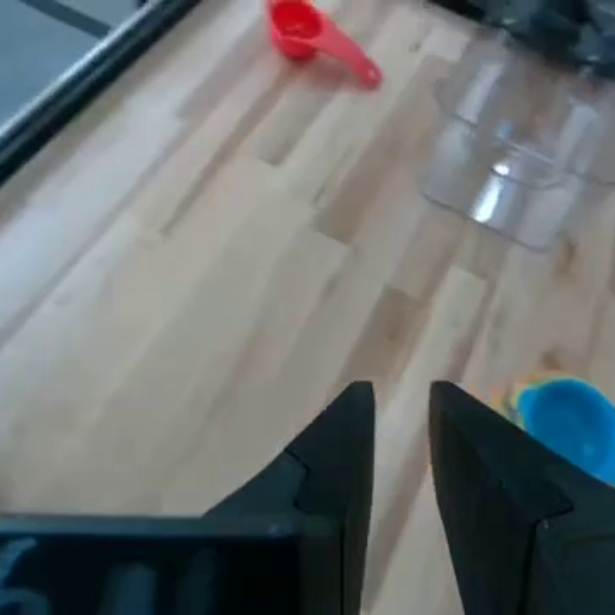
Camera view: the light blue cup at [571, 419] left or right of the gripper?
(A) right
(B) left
(A) right
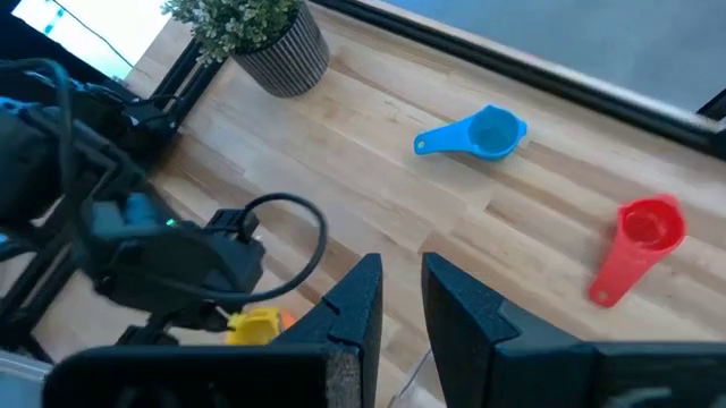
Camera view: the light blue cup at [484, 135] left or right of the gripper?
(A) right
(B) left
(A) right
